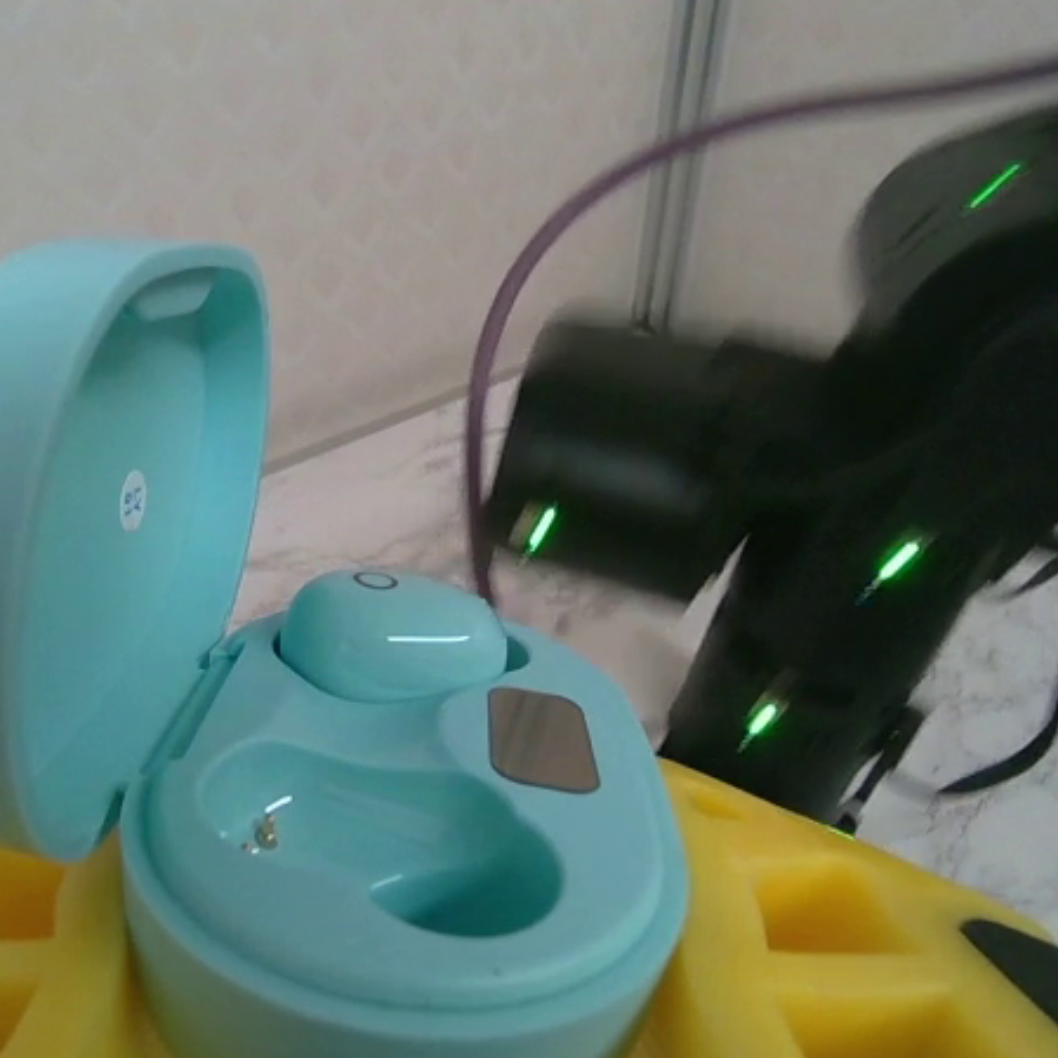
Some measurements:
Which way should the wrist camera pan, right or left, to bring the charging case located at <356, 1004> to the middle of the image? left
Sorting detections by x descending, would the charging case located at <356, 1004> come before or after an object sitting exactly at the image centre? after
